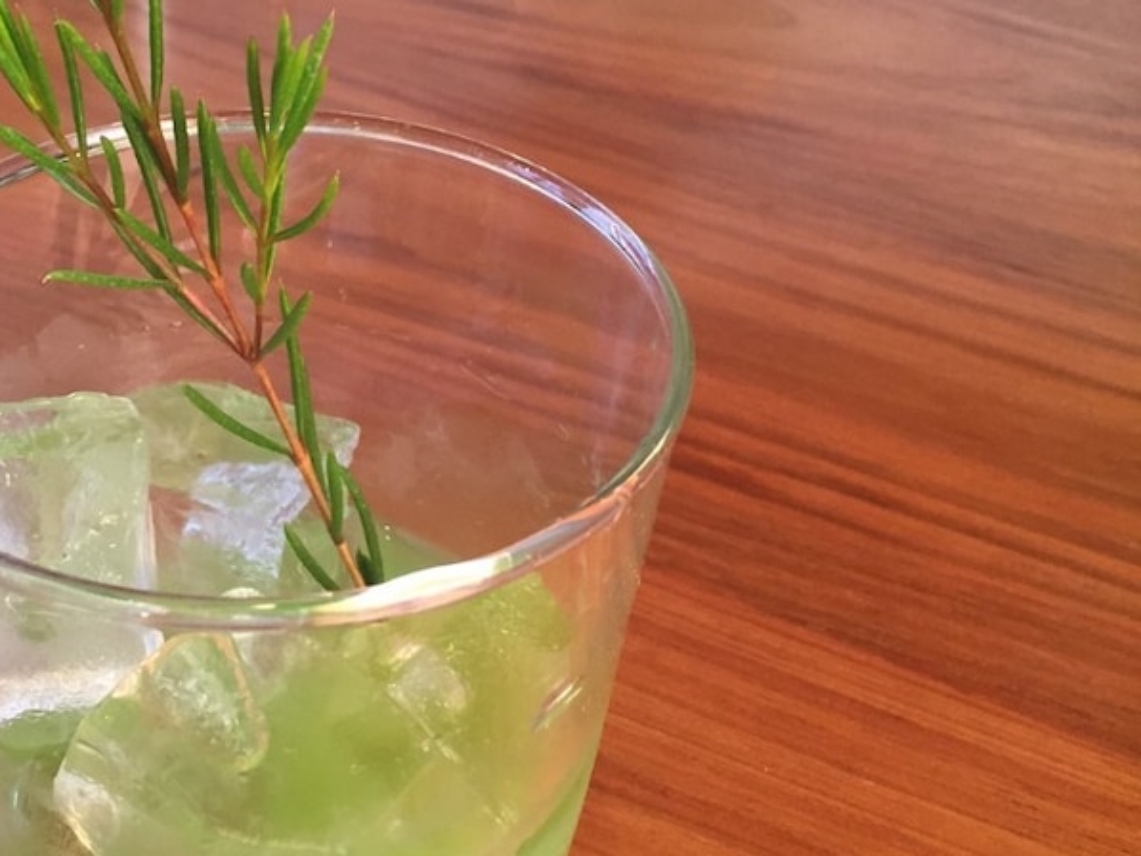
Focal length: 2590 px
Question: Where along the depth axis is the glass rim located at (266, 608), counting from the camera, in inches? Answer in JSON.
Answer: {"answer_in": 8.8}

Question: what is distance of the green needle leaf located at (73, 81) to the camera
Answer in inches. Answer in JSON.
Answer: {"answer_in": 9.7}

Question: What length does the green needle leaf located at (73, 81) have, in inches? Answer in JSON.
Answer: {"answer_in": 0.7}

Question: Between the green needle leaf located at (73, 81) and the ice cube located at (44, 524), how far is it, in inches? Answer in JSON.
Answer: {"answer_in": 1.9}

